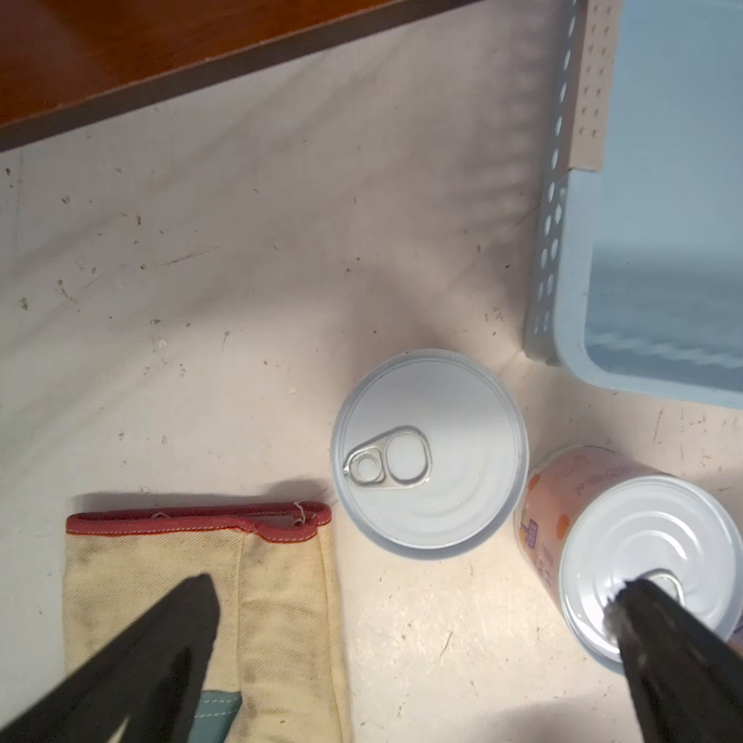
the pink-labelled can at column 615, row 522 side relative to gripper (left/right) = right
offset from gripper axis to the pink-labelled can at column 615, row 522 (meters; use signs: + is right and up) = (0.075, -0.036)
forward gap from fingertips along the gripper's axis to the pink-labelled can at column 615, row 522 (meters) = 0.057
